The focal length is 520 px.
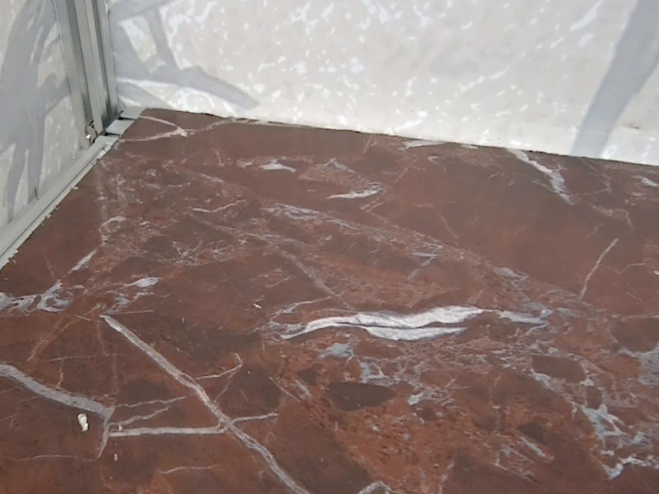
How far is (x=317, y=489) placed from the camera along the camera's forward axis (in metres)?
0.20

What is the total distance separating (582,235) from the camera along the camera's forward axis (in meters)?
0.35

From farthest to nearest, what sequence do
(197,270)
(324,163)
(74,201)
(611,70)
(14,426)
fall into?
(611,70)
(324,163)
(74,201)
(197,270)
(14,426)

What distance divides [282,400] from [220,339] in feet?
0.14

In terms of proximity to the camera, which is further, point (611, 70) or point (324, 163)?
point (611, 70)

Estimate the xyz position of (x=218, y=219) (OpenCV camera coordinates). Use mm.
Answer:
(-70, -17, 324)

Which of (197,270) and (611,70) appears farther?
(611,70)

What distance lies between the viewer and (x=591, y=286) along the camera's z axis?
31.5 centimetres

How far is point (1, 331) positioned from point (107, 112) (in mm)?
284

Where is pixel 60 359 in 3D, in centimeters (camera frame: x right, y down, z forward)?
(-12.6, 4.9, 22.0)

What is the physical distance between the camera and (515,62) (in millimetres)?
434

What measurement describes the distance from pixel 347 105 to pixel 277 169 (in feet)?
0.36

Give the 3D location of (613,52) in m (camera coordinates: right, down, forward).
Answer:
(0.170, -0.113, 0.428)

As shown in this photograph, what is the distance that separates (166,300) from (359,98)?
0.844 feet

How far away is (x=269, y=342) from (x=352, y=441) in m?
0.06

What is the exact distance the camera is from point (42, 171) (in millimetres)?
413

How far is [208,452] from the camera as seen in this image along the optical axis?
198mm

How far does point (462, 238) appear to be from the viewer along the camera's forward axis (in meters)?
0.34

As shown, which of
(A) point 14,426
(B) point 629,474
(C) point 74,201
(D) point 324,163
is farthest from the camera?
(D) point 324,163

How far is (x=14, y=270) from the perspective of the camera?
26.2cm

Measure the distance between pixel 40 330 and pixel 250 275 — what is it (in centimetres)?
11.6

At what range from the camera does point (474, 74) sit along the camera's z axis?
1.445 ft
